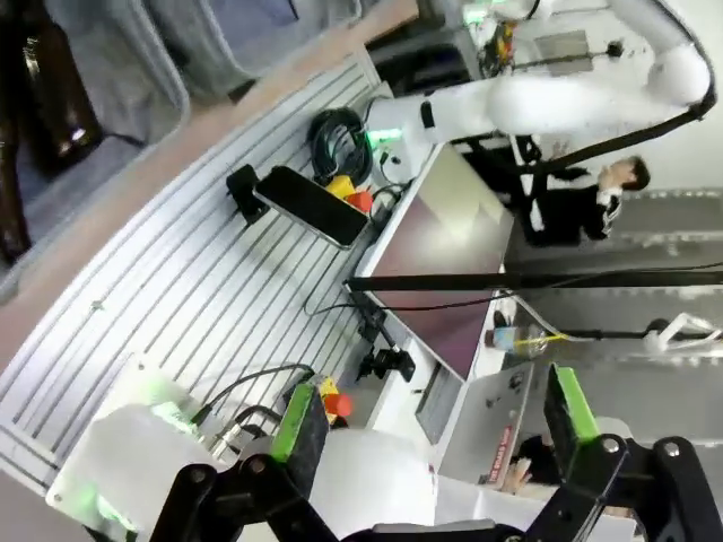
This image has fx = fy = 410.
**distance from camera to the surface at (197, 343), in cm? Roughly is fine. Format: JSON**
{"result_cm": 54}

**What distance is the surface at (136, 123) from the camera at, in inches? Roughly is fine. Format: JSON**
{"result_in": 12}

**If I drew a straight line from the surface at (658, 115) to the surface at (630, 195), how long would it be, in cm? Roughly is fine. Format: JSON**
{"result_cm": 340}

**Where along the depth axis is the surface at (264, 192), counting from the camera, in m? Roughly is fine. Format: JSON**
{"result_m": 0.55}

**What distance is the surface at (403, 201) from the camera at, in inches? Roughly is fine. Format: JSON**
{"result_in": 36}

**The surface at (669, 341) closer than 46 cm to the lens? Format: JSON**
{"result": false}

